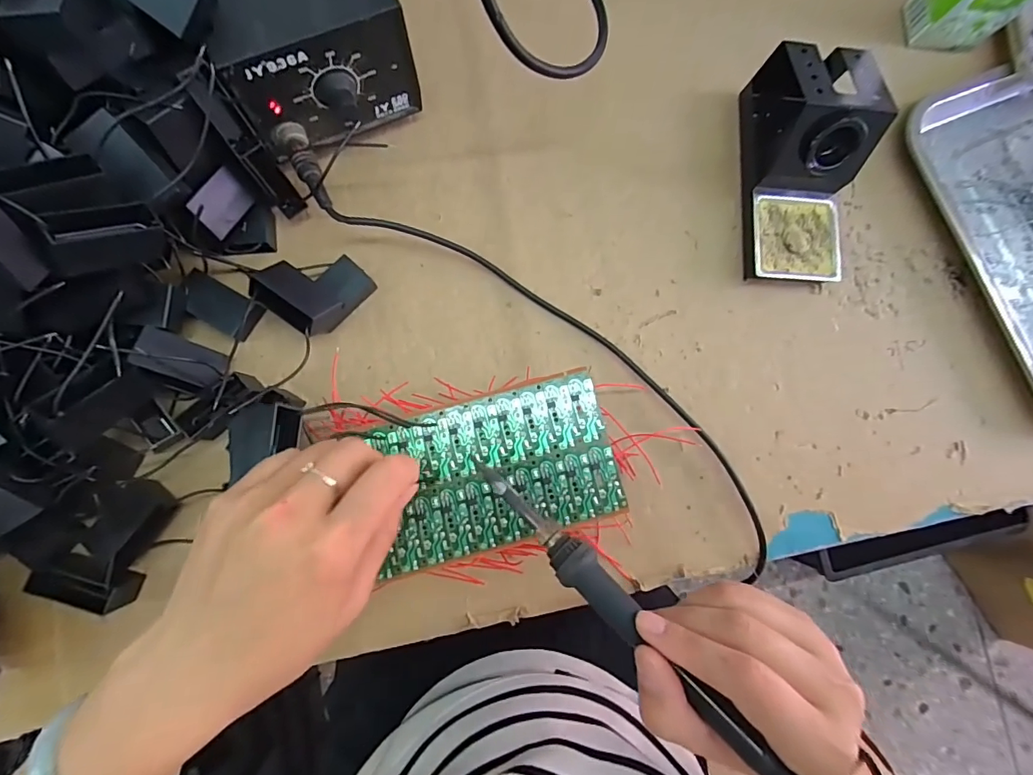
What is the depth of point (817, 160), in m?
0.31
